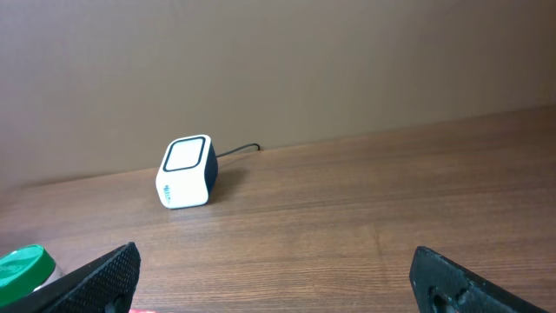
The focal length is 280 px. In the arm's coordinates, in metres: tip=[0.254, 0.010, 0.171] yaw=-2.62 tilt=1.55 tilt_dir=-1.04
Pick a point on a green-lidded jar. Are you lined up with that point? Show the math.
Green-lidded jar: at (29, 270)
Spot straight below the gripper: below the image
Gap right in the image ≈ -0.281 m
Gap up in the image ≈ 0.136 m
Image right, in the arm's axes = (cos(yaw), sin(yaw)) = (cos(-2.62), sin(-2.62)) = (-0.867, -0.498)
Image up, in the arm's axes = (-sin(yaw), cos(yaw)) = (0.498, -0.867)
Move = gap right × image right + gap up × image up = -0.281 × (-0.867, -0.498) + 0.136 × (0.498, -0.867) = (0.311, 0.022) m
New position = tip + move = (0.254, 0.010) + (0.311, 0.022) = (0.565, 0.032) m
Distance to move = √(0.311² + 0.022²) = 0.312 m
Lined up (within 0.02 m)? 0.312 ≥ 0.02, so no
